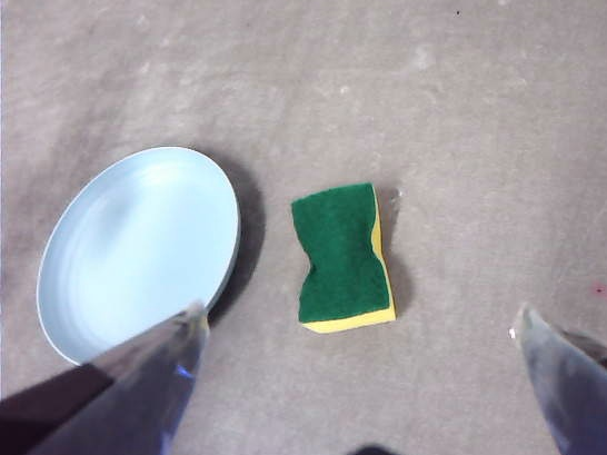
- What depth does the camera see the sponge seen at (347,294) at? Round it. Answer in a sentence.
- The estimated depth of the sponge seen at (347,294) from the camera is 34 centimetres.
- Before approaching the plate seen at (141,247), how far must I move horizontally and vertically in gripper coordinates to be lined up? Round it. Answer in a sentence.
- It's 20 centimetres left and 11 centimetres down in the gripper's frame.
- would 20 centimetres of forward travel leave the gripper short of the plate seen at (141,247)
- yes
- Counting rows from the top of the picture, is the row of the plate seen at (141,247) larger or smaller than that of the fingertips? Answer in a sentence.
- The row number is smaller for the plate seen at (141,247).
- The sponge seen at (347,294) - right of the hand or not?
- no
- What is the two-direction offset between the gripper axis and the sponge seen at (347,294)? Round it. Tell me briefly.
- Go 1 centimetre to the left and 10 centimetres down.
